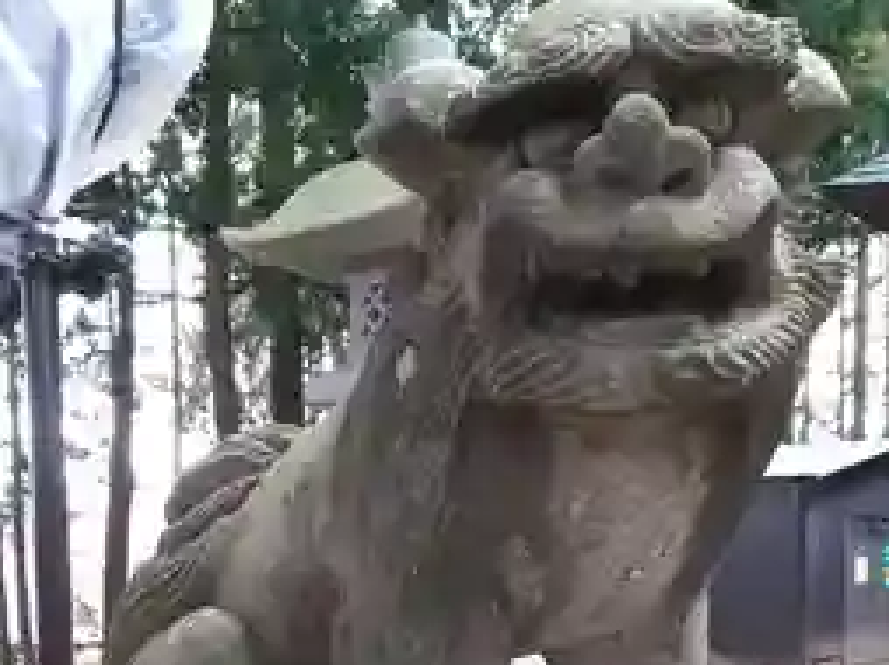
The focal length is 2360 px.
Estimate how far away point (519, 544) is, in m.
1.893
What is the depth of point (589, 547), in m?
1.893
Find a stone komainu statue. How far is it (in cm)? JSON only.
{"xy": [495, 558], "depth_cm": 190.0}
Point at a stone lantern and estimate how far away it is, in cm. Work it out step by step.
Position in the image: (348, 222)
Edge pixels: (309, 404), (411, 26)
Span in the image = √((411 − 309)² + (404 − 26)²) = 392 px
Actual span ≈ 63.6 cm
Distance = focal length × actual span ÷ span in the image = 2360 × 63.6 ÷ 392 = 382.9 cm
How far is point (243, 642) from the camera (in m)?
2.113
